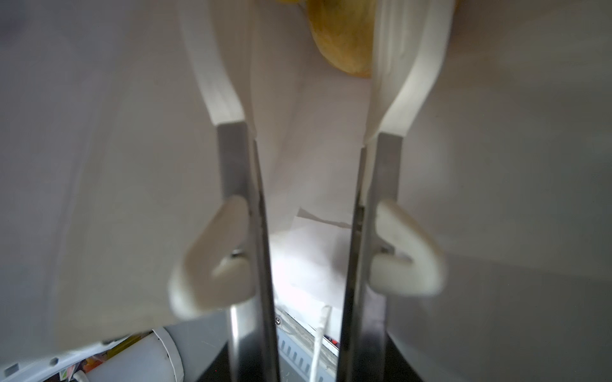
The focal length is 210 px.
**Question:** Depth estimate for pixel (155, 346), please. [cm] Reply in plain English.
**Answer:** Roughly 49.6 centimeters.

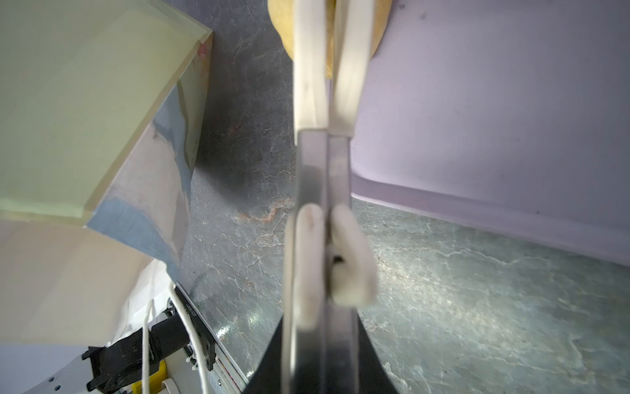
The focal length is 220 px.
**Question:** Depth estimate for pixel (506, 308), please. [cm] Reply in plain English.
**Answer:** Roughly 11.8 centimeters.

